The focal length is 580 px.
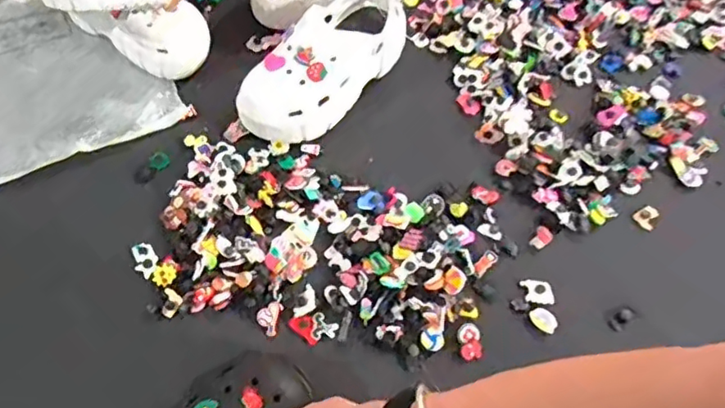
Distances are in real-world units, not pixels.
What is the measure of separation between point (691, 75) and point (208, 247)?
0.69 metres

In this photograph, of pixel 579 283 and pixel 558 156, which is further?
pixel 558 156

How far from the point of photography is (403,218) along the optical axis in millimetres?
697

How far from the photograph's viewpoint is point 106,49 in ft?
2.69

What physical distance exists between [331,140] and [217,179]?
166 millimetres

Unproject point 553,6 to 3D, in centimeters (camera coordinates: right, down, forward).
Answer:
(27.3, -28.6, 91.1)

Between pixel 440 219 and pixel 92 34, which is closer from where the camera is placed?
pixel 440 219

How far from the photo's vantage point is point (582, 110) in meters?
0.83

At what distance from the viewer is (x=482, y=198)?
2.414ft

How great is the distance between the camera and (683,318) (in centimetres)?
67.8

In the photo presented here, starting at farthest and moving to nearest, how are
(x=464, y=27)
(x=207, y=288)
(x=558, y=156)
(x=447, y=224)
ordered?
(x=464, y=27) > (x=558, y=156) > (x=447, y=224) > (x=207, y=288)

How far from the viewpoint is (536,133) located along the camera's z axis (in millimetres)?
789

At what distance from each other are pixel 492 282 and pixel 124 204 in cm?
48.6

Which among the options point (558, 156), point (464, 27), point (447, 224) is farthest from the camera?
point (464, 27)

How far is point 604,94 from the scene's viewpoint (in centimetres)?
83.9

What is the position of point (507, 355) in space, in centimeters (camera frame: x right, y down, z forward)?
(15.0, 16.1, 63.9)

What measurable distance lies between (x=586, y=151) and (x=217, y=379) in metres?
0.53

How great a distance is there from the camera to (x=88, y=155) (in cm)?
72.5

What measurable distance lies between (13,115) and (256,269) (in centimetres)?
39.5

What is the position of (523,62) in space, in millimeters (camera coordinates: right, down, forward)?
(211, -189, 829)

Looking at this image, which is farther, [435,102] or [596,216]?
[435,102]

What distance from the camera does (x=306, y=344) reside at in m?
0.63

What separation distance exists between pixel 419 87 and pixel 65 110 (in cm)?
48.2
